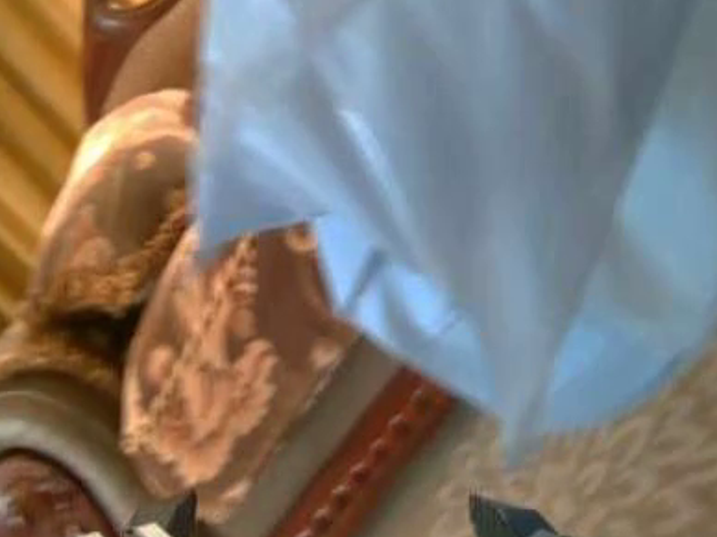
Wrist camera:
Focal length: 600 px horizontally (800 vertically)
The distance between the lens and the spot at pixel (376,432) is 84.1 centimetres.
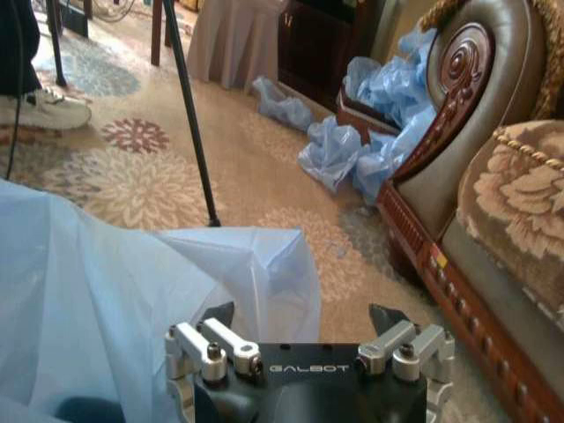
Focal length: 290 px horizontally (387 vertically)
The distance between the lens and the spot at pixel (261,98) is 146.8 centimetres.
